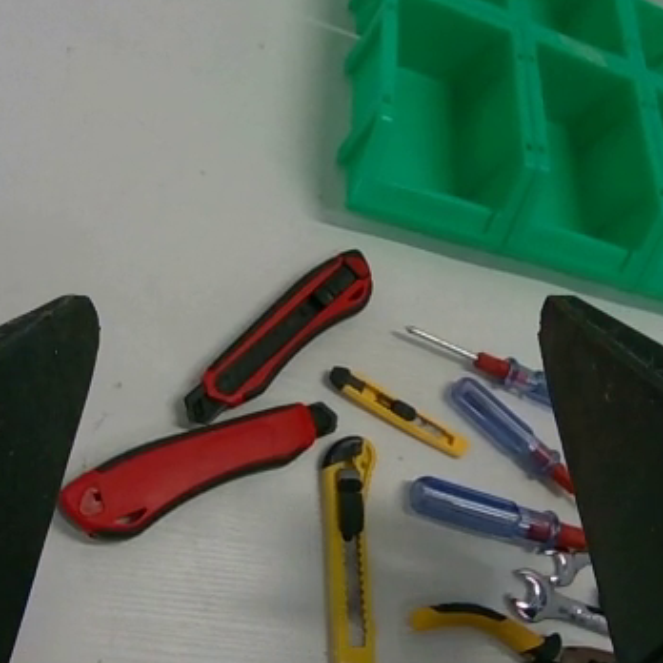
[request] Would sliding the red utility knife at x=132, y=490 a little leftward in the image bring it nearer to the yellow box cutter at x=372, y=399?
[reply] no
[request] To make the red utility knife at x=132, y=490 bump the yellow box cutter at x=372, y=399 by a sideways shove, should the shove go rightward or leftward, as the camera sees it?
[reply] rightward
